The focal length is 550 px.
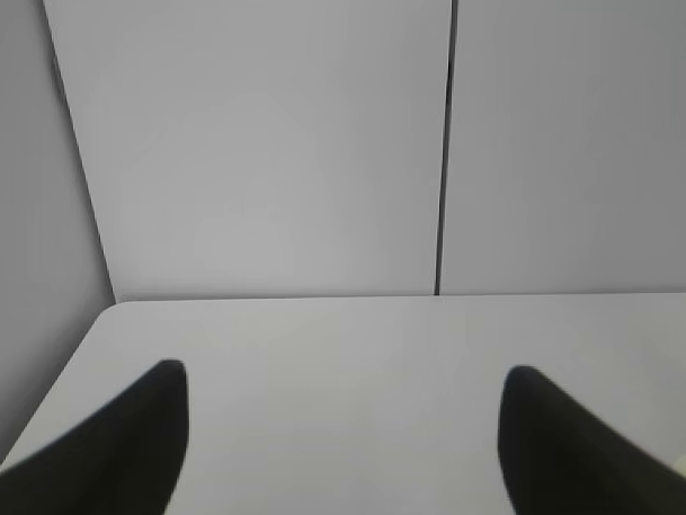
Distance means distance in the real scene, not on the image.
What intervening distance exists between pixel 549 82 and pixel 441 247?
203 mm

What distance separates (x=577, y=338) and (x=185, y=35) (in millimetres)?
489

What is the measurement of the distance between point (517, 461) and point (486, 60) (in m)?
0.481

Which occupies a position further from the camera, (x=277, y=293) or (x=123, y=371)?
(x=277, y=293)

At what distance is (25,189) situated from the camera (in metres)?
0.504

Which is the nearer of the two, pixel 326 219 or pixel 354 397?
pixel 354 397

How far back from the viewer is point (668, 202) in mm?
602

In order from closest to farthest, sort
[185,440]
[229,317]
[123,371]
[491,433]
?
1. [185,440]
2. [491,433]
3. [123,371]
4. [229,317]

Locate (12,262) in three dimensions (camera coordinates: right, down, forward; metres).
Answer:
(-0.292, 0.004, 0.494)

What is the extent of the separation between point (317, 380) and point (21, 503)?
1.539 ft

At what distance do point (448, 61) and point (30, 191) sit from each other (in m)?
0.410

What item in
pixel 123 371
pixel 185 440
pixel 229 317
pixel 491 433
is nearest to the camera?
pixel 185 440

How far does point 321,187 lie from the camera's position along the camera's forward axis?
59.1 cm

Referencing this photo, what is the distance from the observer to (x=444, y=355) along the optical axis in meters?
0.558

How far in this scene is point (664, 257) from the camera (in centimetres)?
63.7

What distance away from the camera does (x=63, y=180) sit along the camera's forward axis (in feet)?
1.851

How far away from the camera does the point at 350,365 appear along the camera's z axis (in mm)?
546

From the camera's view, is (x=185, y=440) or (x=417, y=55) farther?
(x=417, y=55)

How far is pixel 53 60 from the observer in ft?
1.755

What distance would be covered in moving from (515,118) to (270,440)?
0.380 metres

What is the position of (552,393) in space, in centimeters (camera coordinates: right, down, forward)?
(3.8, 2.5, 10.3)

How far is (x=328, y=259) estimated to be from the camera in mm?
636

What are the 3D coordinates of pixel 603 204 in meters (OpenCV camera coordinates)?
(0.280, -0.057, 0.601)
